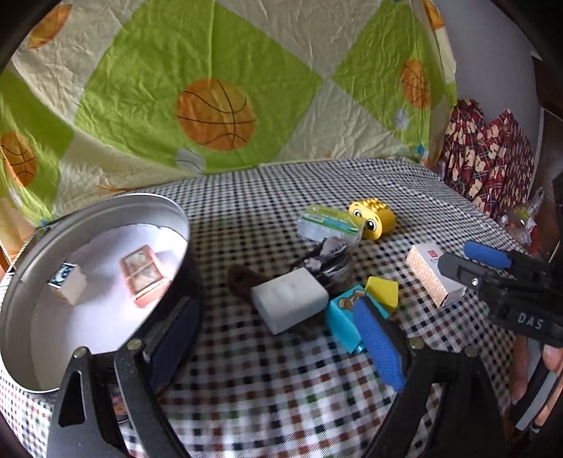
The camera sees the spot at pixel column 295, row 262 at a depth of 229 mm.
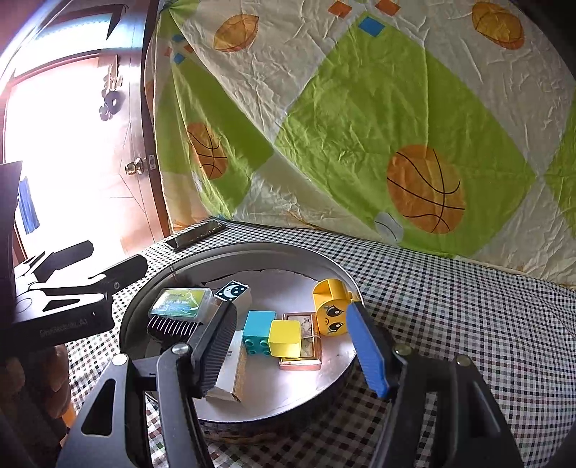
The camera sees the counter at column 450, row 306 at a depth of 259 mm.
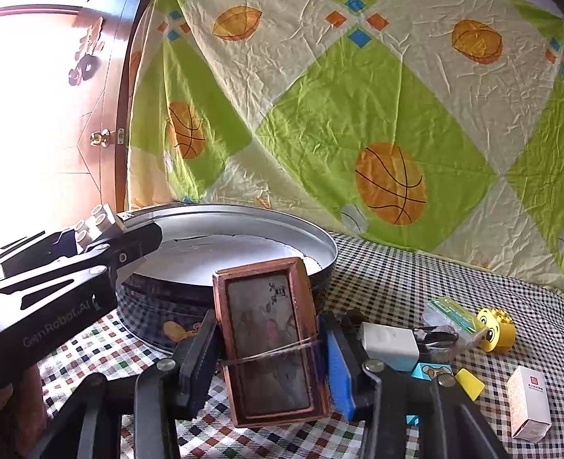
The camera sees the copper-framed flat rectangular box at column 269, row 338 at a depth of 96 mm.
